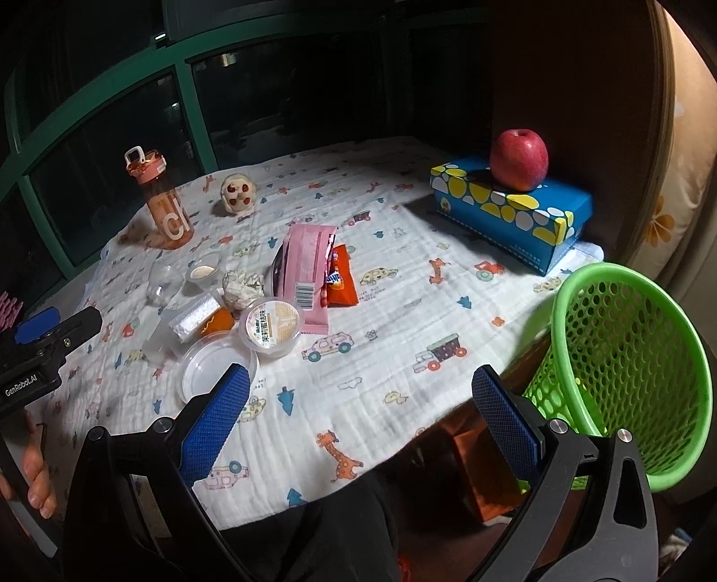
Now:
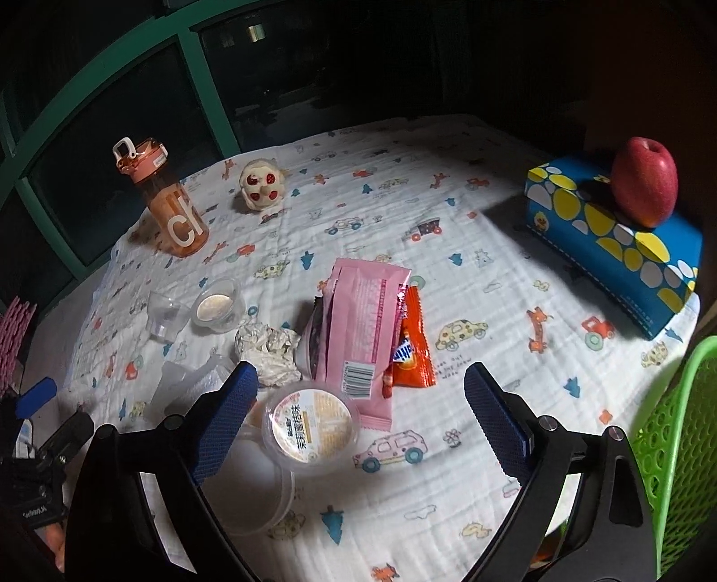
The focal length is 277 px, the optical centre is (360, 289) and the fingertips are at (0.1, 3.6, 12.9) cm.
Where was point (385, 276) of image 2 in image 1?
[320, 230]
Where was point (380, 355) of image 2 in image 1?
[318, 276]
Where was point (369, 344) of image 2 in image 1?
[311, 270]
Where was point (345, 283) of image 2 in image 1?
[296, 235]
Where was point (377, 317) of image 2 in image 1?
[315, 252]
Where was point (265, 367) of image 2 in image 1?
[242, 292]
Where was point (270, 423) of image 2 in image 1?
[245, 327]
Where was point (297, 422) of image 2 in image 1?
[263, 322]
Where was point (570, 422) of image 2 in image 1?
[464, 324]
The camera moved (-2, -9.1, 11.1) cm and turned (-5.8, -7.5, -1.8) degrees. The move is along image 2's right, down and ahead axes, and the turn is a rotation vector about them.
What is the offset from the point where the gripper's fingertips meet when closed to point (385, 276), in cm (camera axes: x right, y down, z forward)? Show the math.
In image 1: (320, 230)
Lens distortion: small
Corrected for the turn = (320, 230) rotated by (5.8, 7.5, 1.8) degrees = (358, 200)
Shift in y = 200 - 276 = -76 px
Pixels from centre = 200 - 289 = -89 px
Depth = (focal length * move down - pixels from centre * move ahead) / shift = (277 * (-9.1) - (-89) * 11.1) / (-76) = (-2520.7 - (-987.9)) / (-76) = -1532.8 / (-76) = 20.2 cm
Right of the camera = (x - centre x) * depth / focal length = (385 - 360) * 20.2 / 277 = 1.8 cm
Down from the camera = (y - centre y) * depth / focal length = (276 - 289) * 20.2 / 277 = -0.9 cm
From the fingertips = (right, down, depth) - fingertips = (1.8, -0.9, 20.2) - (0.1, 3.6, 12.9) = (1.7, -4.5, 7.3) cm
If I closed now, would that point be between the fingertips? no
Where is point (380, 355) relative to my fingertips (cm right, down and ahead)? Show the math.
In image 1: (318, 276)
Lens distortion: small
Corrected for the turn = (318, 276) rotated by (5.8, 7.5, 1.8) degrees = (355, 247)
Shift in y = 247 - 355 = -108 px
Pixels from centre = 247 - 289 = -42 px
Depth = (focal length * move down - pixels from centre * move ahead) / shift = (277 * (-9.1) - (-42) * 11.1) / (-108) = (-2520.7 - (-466.2)) / (-108) = -2054.5 / (-108) = 19.0 cm
Right of the camera = (x - centre x) * depth / focal length = (380 - 360) * 19.0 / 277 = 1.4 cm
Down from the camera = (y - centre y) * depth / focal length = (355 - 289) * 19.0 / 277 = 4.5 cm
From the fingertips = (right, down, depth) - fingertips = (1.4, 4.5, 19.0) - (0.1, 3.6, 12.9) = (1.3, 0.9, 6.1) cm
If I closed now, would that point be between the fingertips? no
